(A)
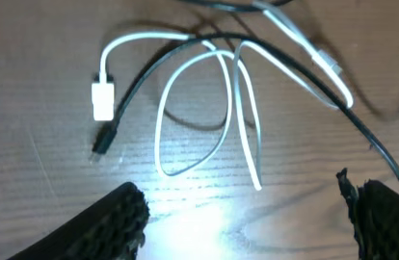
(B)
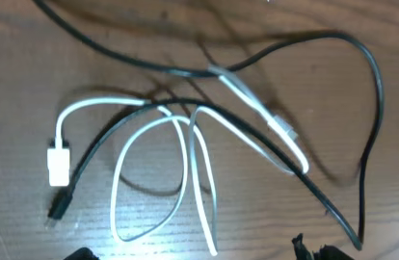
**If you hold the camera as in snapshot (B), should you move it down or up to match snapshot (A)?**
down

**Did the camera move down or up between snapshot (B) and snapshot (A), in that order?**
down

